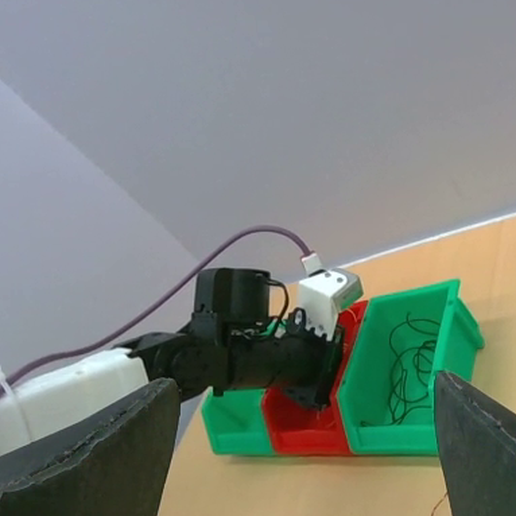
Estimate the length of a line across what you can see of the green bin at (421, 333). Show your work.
Physical size ≈ 19.3 cm
Edge pixels: (381, 452), (439, 283)
Size in pixels = √((439 - 381)² + (452 - 283)²) = 179 px
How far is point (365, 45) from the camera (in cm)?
60.1
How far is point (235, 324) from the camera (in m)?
0.51
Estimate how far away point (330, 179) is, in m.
0.77
